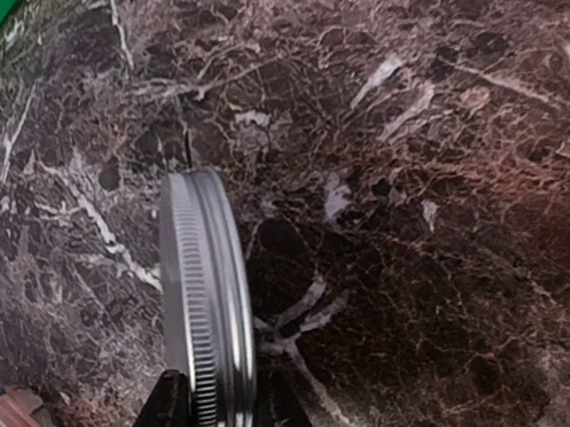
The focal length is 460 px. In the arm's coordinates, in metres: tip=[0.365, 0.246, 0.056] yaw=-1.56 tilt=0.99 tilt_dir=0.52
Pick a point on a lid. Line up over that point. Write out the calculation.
Lid: at (206, 289)
Spot straight below the gripper: (311, 370)
Gap right in the image ≈ 0.009 m (measured parallel to the ground, though from here the point appears left of the landing spot)
Gap up in the image ≈ 0.022 m
Image right, in the arm's axes = (cos(yaw), sin(yaw)) = (cos(-1.56), sin(-1.56)) = (0.011, -1.000)
Image up, in the arm's axes = (-sin(yaw), cos(yaw)) = (1.000, 0.011)
Move = gap right · image right + gap up · image up = 0.009 · (0.011, -1.000) + 0.022 · (1.000, 0.011) = (0.022, -0.009) m
New position = tip + move = (0.365, 0.246) + (0.022, -0.009) = (0.387, 0.237) m
Distance to move = √(0.022² + (-0.009)²) = 0.024 m
Lined up before the move (within 0.02 m)? 0.024 ≥ 0.02, so no
